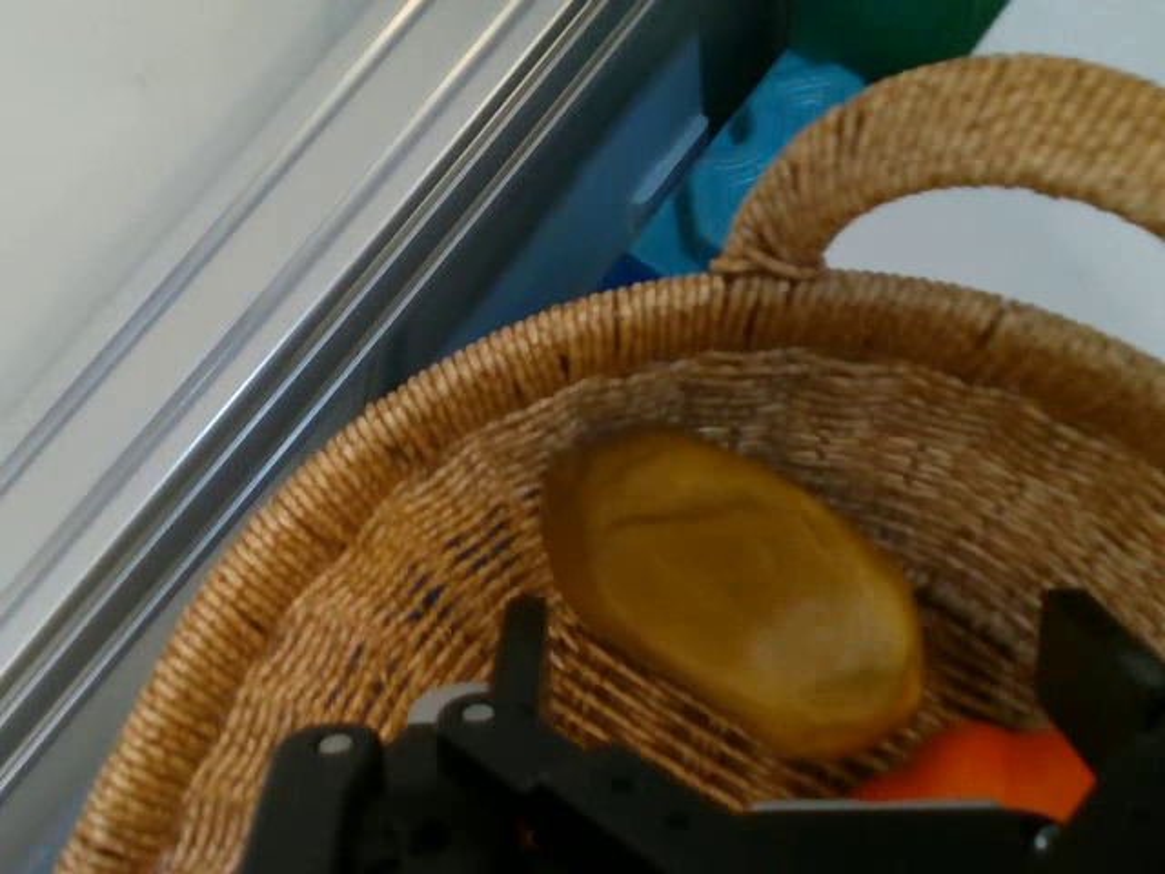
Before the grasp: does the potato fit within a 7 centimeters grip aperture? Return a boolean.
true

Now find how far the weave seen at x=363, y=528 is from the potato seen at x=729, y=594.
8.0 centimeters

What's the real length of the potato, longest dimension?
9.1 centimeters

